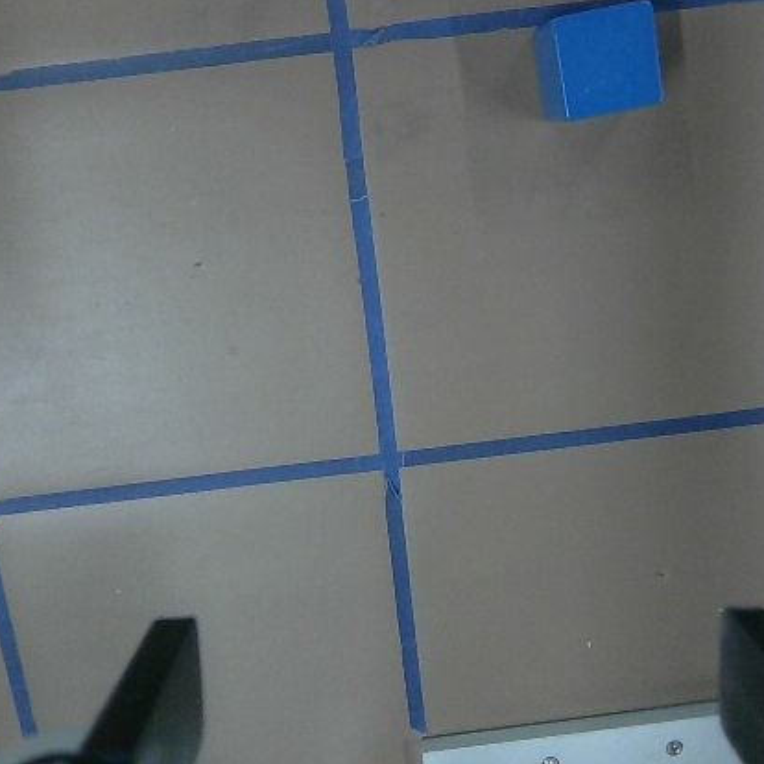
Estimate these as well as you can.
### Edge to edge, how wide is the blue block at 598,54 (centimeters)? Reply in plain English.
For the blue block at 598,54, the width is 5.8 cm.

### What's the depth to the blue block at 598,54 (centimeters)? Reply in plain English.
The distance from the camera to the blue block at 598,54 is 41.4 cm.

